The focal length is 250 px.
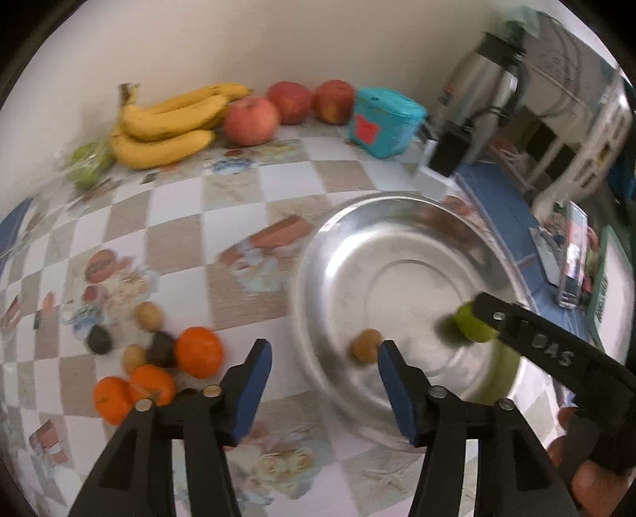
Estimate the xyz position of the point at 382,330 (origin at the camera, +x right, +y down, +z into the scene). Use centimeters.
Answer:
(5.0, 4.2, 19.7)

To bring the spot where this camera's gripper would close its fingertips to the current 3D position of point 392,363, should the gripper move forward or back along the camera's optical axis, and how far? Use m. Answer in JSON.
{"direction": "back", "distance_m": 0.035}

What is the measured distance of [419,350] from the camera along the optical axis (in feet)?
0.633

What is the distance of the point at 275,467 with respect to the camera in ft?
0.449

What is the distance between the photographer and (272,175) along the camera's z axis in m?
0.257

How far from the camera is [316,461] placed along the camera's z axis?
143 mm

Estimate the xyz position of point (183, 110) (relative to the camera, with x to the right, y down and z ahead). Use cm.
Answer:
(-17.6, -21.5, 21.6)

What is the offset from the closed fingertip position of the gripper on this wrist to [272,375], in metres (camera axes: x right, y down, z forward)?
(-0.037, 0.036, 0.039)

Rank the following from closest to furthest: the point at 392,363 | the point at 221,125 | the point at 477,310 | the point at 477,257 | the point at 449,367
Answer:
the point at 392,363 → the point at 477,310 → the point at 449,367 → the point at 477,257 → the point at 221,125

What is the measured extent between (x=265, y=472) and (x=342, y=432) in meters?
0.067

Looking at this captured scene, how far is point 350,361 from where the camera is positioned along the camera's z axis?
180mm

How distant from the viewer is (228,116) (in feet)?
0.802

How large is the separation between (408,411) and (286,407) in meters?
0.115

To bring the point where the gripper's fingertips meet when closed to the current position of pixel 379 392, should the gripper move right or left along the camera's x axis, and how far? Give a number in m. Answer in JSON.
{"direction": "right", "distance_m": 0.044}

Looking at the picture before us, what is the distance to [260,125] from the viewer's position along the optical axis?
251 mm

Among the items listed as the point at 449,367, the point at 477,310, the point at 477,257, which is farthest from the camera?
the point at 477,257

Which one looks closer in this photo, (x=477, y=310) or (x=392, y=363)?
(x=392, y=363)

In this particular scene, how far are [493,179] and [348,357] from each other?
1.423ft

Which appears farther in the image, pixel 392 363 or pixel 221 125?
pixel 221 125

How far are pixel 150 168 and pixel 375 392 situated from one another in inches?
14.49

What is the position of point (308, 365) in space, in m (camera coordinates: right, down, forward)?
(-0.008, 0.054, 0.147)

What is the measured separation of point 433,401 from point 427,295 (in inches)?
6.43

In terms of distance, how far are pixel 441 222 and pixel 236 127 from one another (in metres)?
0.267

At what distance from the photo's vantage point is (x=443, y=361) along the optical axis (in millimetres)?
191

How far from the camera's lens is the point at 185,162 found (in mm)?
255

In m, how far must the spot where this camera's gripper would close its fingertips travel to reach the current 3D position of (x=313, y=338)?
0.035

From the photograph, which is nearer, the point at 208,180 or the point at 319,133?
the point at 208,180
